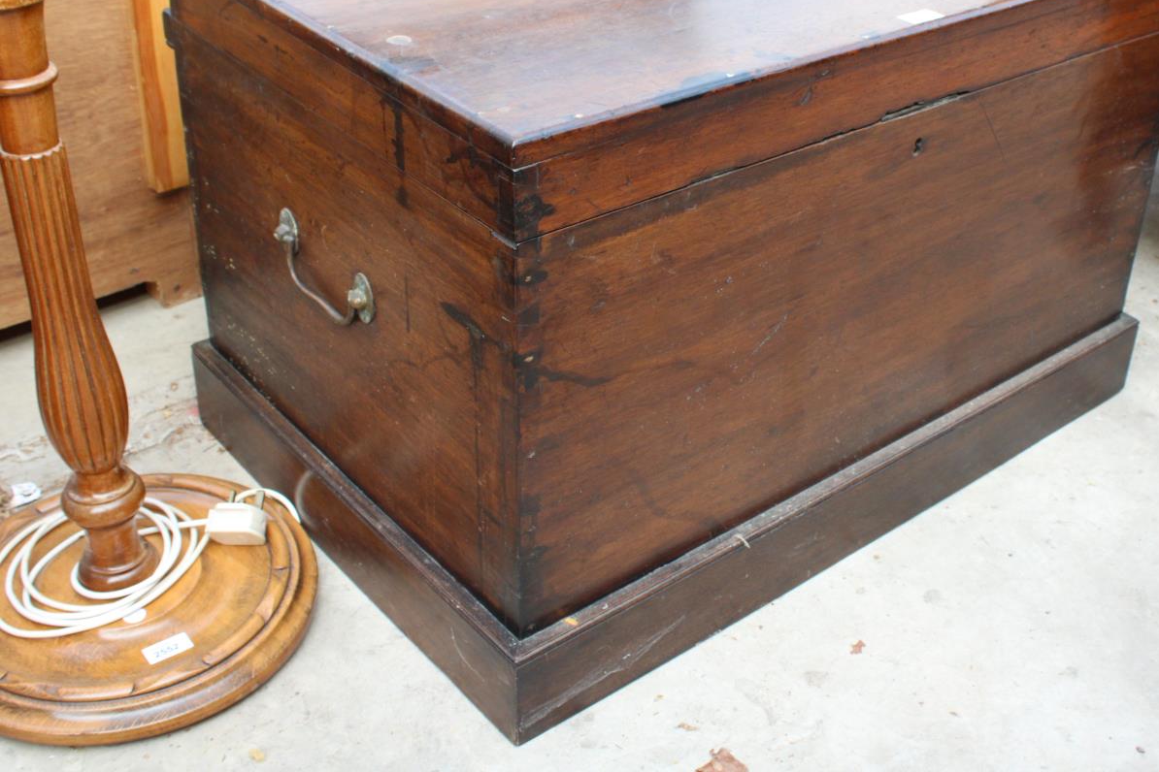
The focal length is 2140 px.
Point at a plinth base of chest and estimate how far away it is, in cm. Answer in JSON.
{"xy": [680, 583], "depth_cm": 226.8}
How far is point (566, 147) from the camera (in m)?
1.951
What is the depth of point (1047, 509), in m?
2.575
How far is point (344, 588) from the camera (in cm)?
237.0
